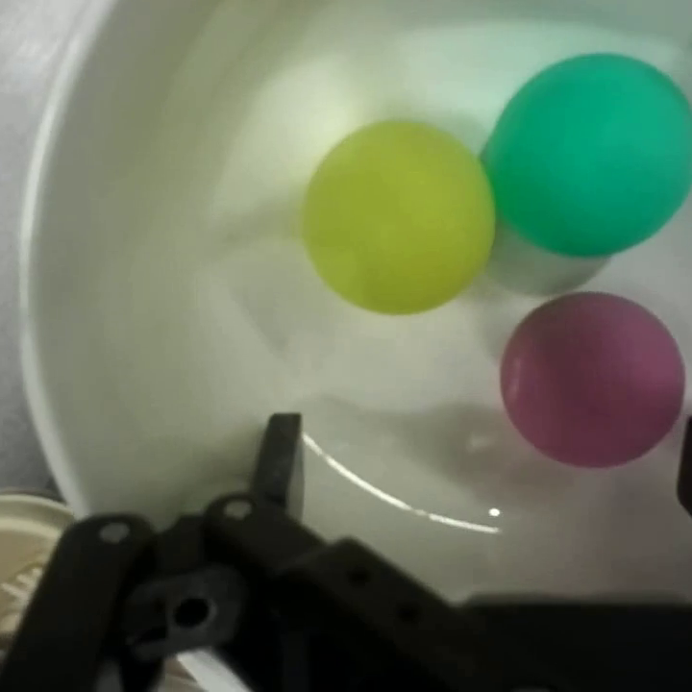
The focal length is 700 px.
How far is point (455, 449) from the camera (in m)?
0.180
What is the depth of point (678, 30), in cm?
14.7
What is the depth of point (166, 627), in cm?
11.3
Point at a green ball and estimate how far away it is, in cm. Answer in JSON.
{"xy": [625, 188], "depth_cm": 13.1}
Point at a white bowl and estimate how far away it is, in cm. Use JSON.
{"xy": [189, 334], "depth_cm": 14.7}
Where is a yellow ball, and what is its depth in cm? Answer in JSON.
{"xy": [399, 205], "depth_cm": 14.2}
